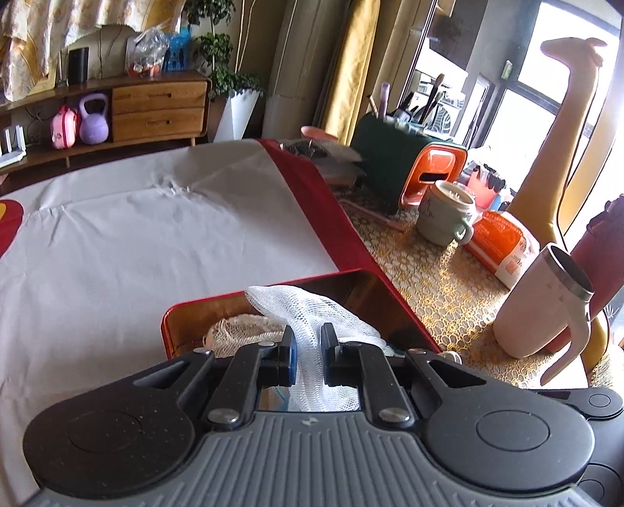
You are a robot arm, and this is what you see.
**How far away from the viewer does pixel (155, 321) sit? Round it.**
Somewhere near 23 centimeters.

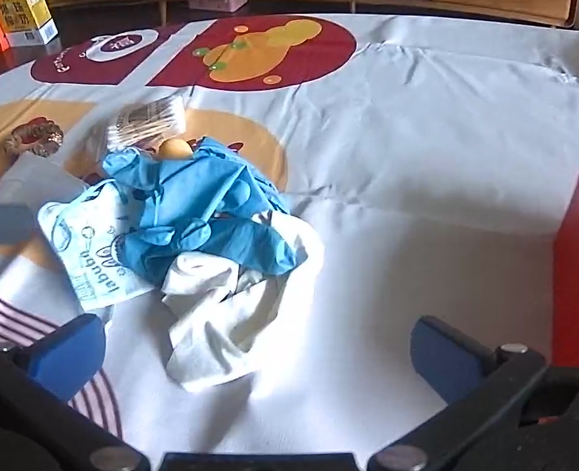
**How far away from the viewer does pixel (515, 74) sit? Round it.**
Somewhere near 48 centimeters.

